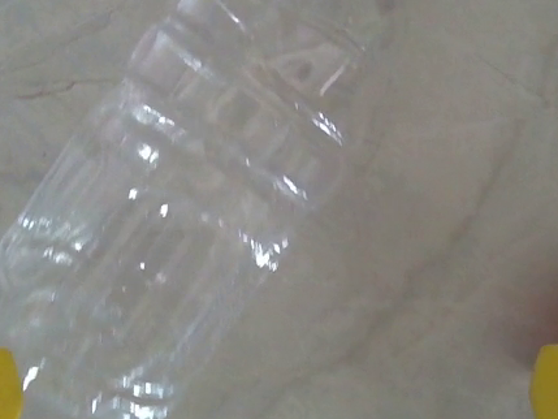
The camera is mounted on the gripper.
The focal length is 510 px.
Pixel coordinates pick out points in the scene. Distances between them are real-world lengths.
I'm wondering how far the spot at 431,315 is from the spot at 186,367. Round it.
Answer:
9 centimetres
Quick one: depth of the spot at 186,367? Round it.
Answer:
19 centimetres
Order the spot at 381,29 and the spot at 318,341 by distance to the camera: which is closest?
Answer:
the spot at 381,29
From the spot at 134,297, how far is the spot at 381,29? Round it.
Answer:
13 centimetres
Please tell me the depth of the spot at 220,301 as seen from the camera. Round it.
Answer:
19 centimetres
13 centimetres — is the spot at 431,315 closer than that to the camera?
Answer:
nope
